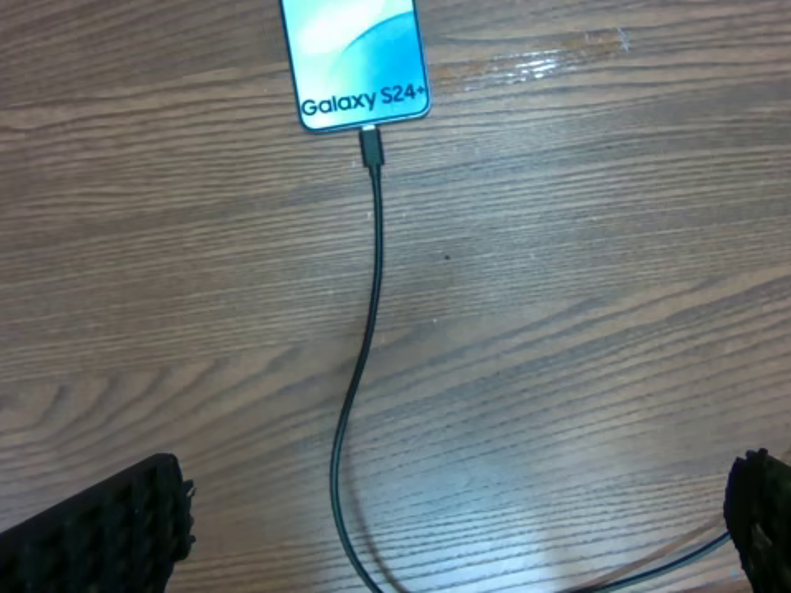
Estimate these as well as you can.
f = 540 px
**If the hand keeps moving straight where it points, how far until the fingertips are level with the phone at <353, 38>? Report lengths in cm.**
About 26 cm, forward only.

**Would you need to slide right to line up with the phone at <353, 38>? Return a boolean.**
False

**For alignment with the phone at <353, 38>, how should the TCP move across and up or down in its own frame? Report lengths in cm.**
You'd move 5 cm left and 7 cm up.

